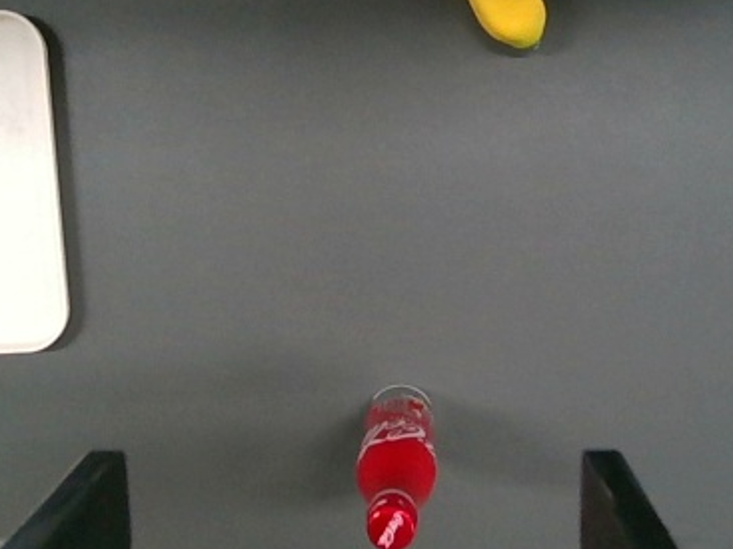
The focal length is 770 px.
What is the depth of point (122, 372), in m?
0.61
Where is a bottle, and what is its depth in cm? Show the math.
Position in the image: (396, 470)
Endpoints: (356, 469), (436, 469)
Span in pixels = 436 - 356 = 80 px
Physical span ≈ 5.1 cm
Depth = focal length · physical span / span in pixels = 770 · 5.1 / 80 = 49.1 cm
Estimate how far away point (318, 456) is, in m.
0.61
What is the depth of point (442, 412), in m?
0.60
